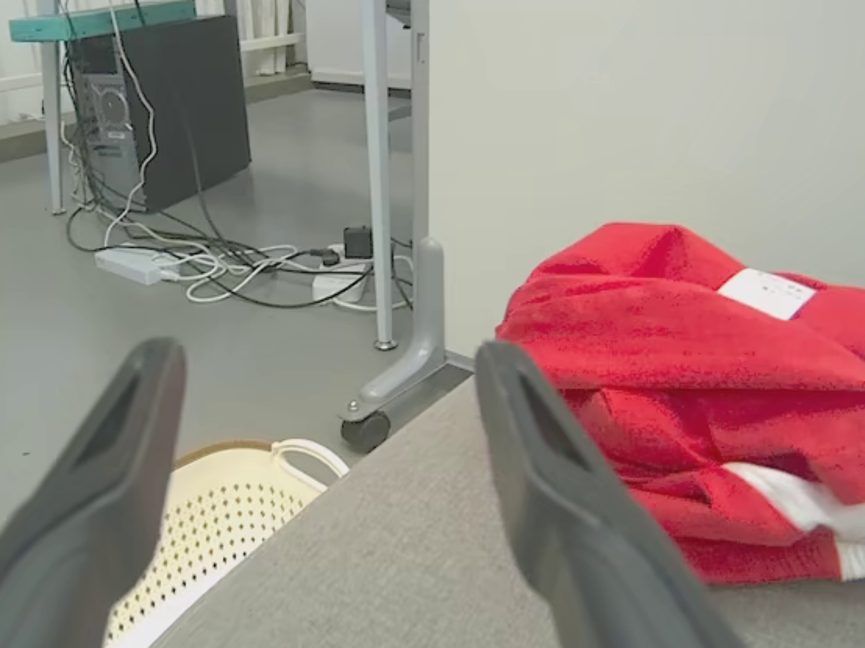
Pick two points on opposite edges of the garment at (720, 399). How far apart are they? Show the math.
Physical size ≈ 13.4 cm
Edge pixels: (720, 249), (722, 582)
Size in pixels = √((722 - 720)² + (582 - 249)²) = 333 px
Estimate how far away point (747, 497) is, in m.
0.25
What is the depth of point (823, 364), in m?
0.25
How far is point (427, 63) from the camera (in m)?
0.93
